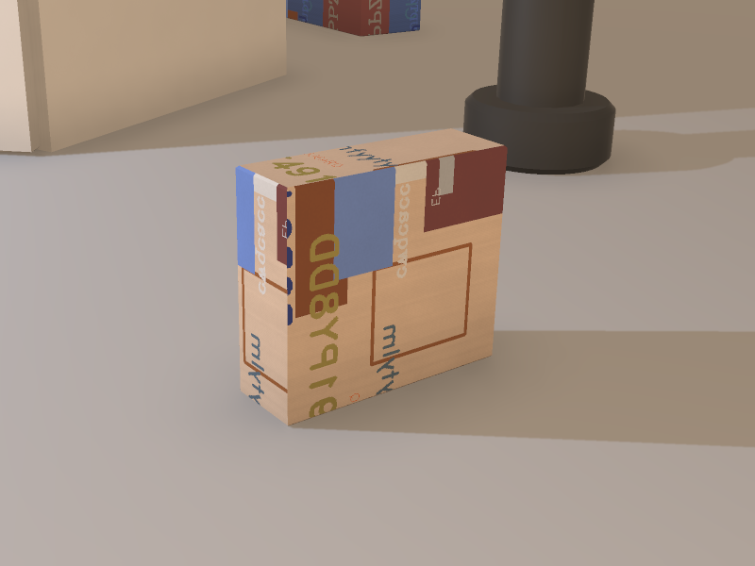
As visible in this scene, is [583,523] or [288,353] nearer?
[583,523]

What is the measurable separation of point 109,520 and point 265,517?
43mm

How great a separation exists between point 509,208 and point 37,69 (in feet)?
0.911

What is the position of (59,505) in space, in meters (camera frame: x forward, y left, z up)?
(0.305, 0.088, -0.062)

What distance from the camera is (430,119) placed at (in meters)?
0.732

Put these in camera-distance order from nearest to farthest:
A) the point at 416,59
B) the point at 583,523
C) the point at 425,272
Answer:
1. the point at 583,523
2. the point at 425,272
3. the point at 416,59

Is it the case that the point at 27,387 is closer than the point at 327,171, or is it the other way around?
the point at 327,171

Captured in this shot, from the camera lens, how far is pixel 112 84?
2.199 ft

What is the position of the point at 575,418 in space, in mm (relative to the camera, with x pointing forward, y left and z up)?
(359, -65, -44)

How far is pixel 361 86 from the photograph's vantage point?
82.2 cm

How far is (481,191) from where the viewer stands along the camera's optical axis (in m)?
0.369

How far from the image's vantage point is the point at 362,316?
0.353m

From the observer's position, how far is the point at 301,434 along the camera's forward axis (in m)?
0.344

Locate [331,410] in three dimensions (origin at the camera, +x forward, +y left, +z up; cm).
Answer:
(35.8, 1.5, -4.2)

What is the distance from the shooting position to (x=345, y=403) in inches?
14.20

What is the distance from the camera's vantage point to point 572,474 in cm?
32.7

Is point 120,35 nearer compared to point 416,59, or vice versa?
point 120,35

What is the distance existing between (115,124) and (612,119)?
0.302 m

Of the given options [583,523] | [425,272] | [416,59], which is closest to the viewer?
[583,523]

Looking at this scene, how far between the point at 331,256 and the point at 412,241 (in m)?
0.033

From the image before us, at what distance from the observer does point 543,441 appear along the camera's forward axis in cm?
34.5

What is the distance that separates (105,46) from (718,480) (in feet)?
1.540

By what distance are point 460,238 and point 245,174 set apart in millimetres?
78
